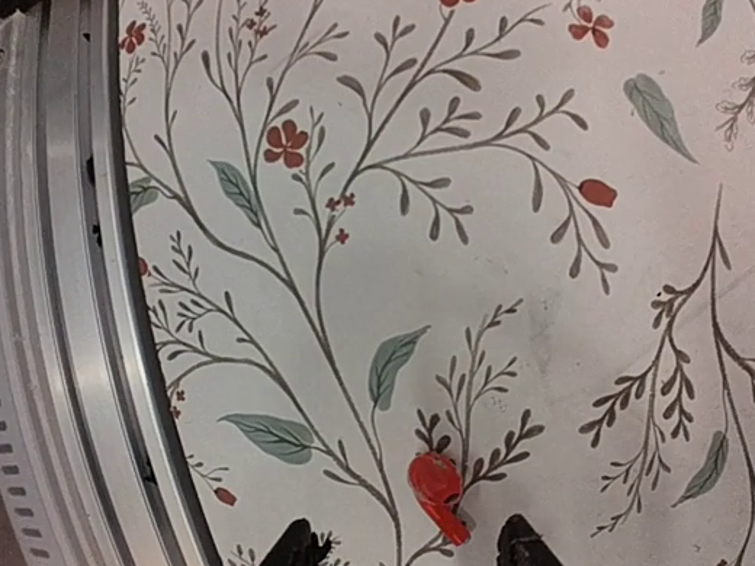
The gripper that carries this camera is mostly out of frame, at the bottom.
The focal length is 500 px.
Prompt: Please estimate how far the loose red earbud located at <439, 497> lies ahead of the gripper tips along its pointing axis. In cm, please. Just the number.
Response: 3.5

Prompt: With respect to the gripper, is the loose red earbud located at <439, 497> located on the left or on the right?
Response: right

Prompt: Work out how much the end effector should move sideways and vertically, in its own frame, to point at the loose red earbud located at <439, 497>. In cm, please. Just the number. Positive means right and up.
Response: [1.0, -2.7]

